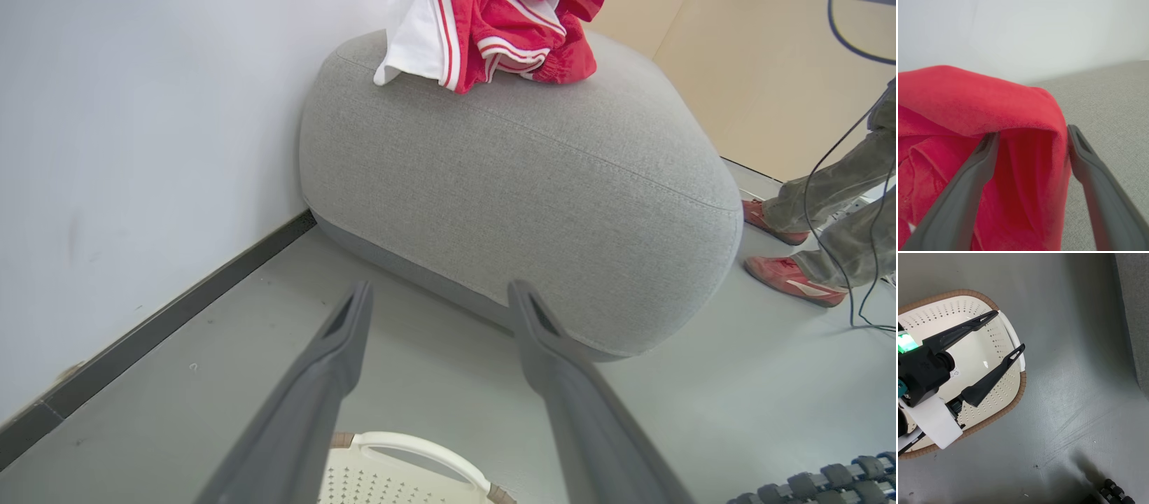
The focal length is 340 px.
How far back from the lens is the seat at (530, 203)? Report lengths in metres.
0.369 m.

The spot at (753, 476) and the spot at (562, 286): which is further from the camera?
The spot at (753, 476).

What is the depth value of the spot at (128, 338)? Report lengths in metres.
0.370 m.

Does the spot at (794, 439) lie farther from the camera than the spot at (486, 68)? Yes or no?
Yes.

